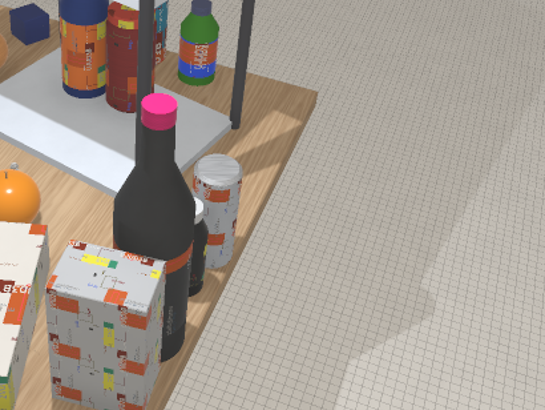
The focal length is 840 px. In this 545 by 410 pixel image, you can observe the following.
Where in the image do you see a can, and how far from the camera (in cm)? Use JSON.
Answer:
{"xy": [218, 204], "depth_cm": 89.9}

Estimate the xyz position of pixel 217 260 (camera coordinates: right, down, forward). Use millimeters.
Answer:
(-64, 62, 959)

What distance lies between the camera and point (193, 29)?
118.1 cm

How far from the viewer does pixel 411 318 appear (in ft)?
5.824

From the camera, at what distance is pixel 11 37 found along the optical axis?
1.278 meters

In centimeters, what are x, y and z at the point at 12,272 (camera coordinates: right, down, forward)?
(-26.5, 6.9, 84.2)

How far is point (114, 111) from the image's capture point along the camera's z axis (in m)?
1.150

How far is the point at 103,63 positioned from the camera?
1.141 metres

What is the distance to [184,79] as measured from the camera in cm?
123.8

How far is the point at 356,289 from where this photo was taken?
1816 millimetres

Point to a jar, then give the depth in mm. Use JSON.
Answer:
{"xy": [124, 56], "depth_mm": 1082}

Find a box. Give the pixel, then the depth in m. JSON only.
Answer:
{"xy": [105, 328], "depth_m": 0.732}

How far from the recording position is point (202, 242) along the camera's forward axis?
2.915 ft
